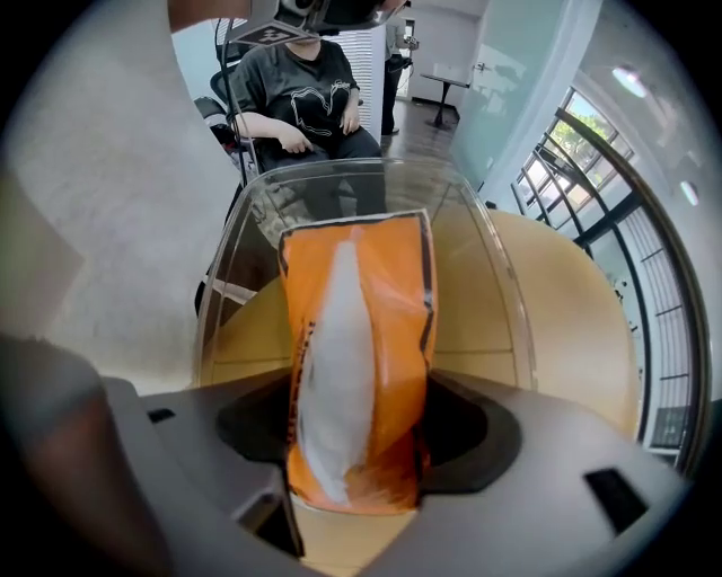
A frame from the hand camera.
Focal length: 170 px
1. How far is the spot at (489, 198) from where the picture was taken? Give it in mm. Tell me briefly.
The camera is 1099 millimeters from the spot at (489, 198).
